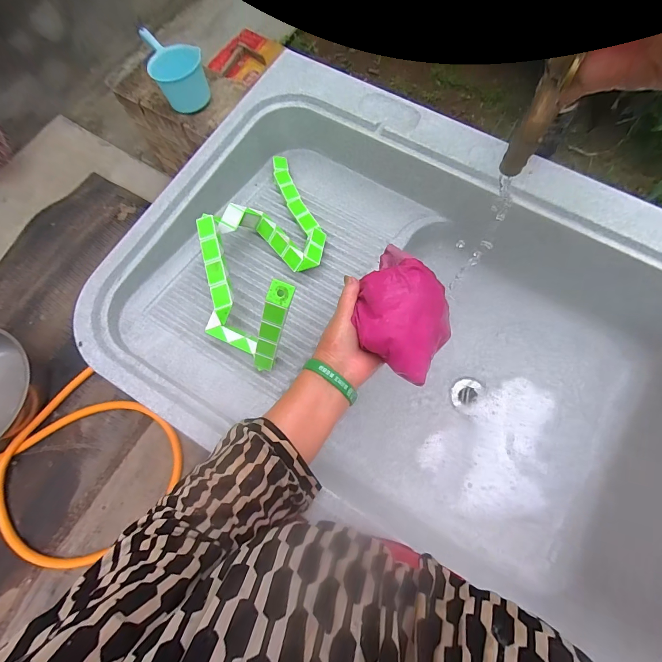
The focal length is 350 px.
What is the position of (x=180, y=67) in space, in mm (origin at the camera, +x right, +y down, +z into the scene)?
(-436, -762, 1008)

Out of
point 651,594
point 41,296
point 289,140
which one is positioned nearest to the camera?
point 651,594

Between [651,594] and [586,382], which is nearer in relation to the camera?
[651,594]

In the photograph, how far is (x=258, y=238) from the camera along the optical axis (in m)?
0.54

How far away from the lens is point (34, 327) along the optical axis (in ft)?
3.83

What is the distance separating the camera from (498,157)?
1.607 feet

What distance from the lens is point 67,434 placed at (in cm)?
106.2

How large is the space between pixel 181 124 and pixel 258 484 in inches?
45.80

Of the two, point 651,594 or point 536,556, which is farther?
point 536,556

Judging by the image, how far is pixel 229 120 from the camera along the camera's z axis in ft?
1.74

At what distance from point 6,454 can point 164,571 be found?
1.17 meters

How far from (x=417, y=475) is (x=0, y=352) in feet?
4.25

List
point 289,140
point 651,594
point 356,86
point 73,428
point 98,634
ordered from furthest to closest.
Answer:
point 73,428 → point 289,140 → point 356,86 → point 651,594 → point 98,634

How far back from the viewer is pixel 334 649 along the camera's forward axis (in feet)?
0.52

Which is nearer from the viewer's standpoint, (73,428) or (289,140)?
(289,140)

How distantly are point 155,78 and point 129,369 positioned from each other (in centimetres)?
98.2

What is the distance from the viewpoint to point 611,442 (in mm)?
535

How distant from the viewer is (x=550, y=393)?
57.9 centimetres

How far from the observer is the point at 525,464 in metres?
0.55

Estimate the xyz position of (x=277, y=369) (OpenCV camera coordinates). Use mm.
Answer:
(-70, 51, 455)

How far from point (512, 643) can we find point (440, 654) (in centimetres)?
4.6

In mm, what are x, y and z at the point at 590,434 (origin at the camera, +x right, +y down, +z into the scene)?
(410, 163, 550)

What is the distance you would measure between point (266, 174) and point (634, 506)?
28.72 inches
